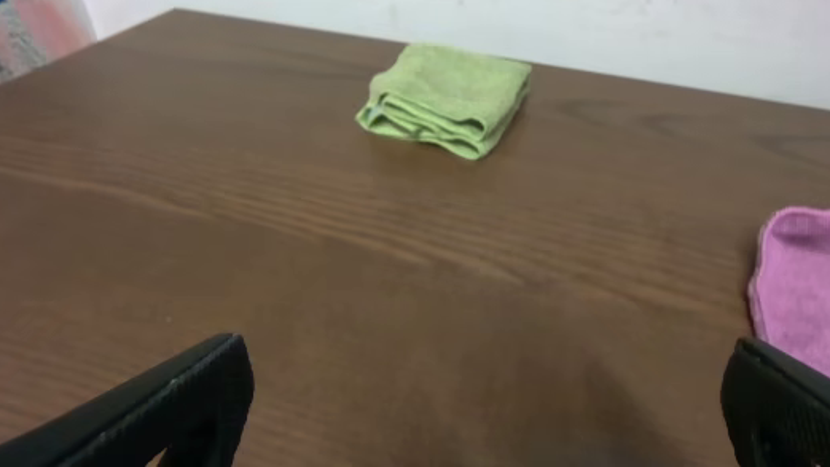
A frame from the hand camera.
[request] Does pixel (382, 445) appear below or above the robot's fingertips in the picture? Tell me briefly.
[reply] Pixel (382, 445) appears below the robot's fingertips in the picture.
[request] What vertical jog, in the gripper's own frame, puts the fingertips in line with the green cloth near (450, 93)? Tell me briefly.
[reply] Shift 6.2 cm down.
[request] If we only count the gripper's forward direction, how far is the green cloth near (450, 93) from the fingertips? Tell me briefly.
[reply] 38.4 cm from the fingertips.
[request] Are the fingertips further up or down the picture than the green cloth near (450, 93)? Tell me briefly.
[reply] The fingertips are further down in the picture.
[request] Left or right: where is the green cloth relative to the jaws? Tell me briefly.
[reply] Hmm, left.
